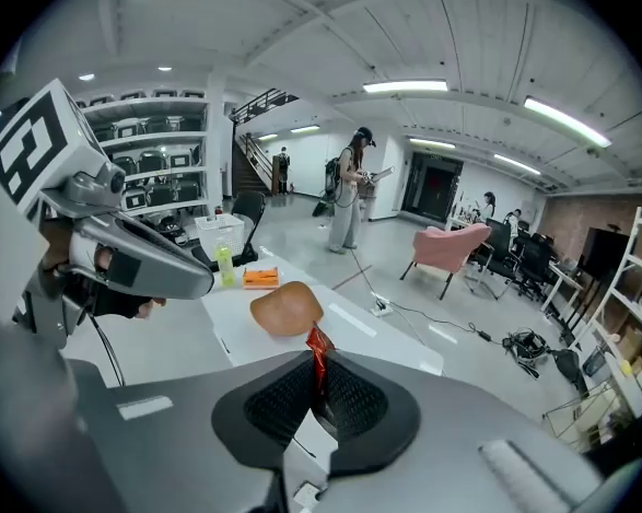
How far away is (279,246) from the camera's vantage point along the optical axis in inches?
88.29

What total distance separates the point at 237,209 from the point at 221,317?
0.913 metres

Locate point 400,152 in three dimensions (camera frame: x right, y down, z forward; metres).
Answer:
(2.415, -3.208, 4.362)

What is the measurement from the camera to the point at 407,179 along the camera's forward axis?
5416 millimetres

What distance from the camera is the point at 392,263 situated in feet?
7.075

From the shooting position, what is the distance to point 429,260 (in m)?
1.559

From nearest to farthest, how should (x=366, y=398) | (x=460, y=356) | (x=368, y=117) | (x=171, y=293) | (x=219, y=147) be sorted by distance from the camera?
(x=366, y=398), (x=171, y=293), (x=460, y=356), (x=219, y=147), (x=368, y=117)

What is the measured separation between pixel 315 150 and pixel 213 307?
18.851 ft

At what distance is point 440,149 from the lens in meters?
3.947

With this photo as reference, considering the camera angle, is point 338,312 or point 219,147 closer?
point 338,312

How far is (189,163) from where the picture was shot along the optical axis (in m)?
1.557

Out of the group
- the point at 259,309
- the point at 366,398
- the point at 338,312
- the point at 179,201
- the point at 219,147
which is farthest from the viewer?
the point at 219,147

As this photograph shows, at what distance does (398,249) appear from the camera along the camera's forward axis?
2.666m

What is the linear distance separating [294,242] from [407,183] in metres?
5.308

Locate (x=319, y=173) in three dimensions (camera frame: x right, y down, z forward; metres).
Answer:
(-0.036, -2.726, 5.143)

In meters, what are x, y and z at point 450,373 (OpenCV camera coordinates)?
(0.840, 0.741, 0.750)

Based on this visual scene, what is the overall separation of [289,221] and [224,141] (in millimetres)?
2752

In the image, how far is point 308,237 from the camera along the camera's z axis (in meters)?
2.662

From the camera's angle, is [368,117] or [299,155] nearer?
[368,117]

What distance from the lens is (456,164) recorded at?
13.951ft

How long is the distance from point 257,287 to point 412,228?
4.888 m

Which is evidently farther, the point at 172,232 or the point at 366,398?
the point at 172,232

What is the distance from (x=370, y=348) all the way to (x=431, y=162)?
6.650 meters
